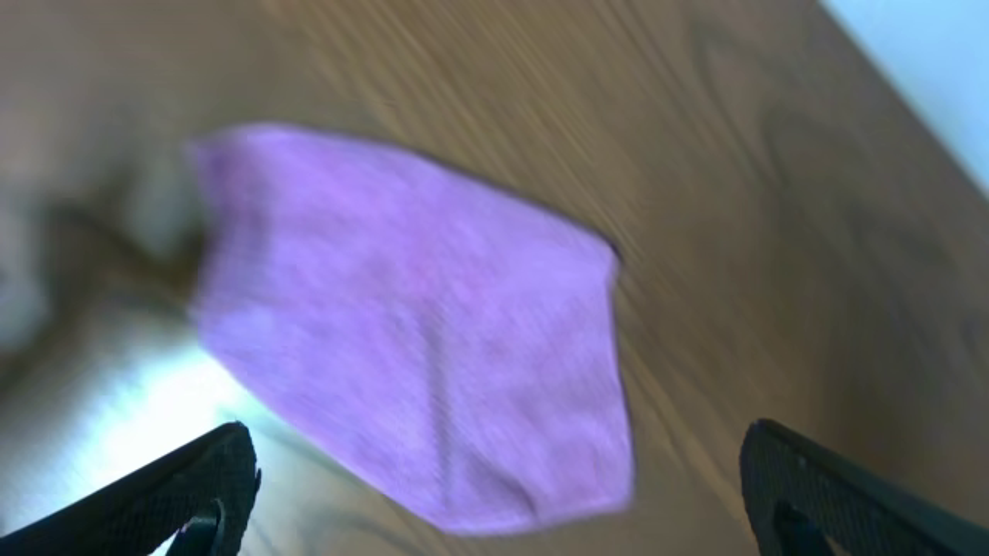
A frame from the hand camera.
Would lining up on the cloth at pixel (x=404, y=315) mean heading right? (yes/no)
no
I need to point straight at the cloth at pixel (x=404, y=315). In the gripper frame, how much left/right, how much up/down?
6.4 cm left / 10.7 cm down
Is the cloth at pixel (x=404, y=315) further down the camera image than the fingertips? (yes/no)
no
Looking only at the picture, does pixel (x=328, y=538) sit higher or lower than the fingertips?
lower
